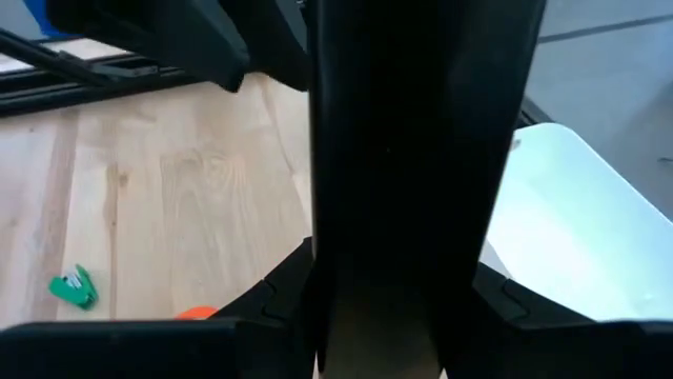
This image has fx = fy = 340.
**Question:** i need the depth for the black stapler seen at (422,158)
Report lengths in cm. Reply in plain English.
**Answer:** In camera coordinates, the black stapler seen at (422,158) has a depth of 5.7 cm.

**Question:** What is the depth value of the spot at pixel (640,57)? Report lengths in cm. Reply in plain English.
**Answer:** The spot at pixel (640,57) lies at roughly 223.8 cm from the camera.

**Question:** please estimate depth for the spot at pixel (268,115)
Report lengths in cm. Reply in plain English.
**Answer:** The spot at pixel (268,115) sits 45.3 cm from the camera.

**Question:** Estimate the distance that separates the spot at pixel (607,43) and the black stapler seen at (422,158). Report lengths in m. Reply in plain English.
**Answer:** As the crow flies, the spot at pixel (607,43) to the black stapler seen at (422,158) is 3.105 m.

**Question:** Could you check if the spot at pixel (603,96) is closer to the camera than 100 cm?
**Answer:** no

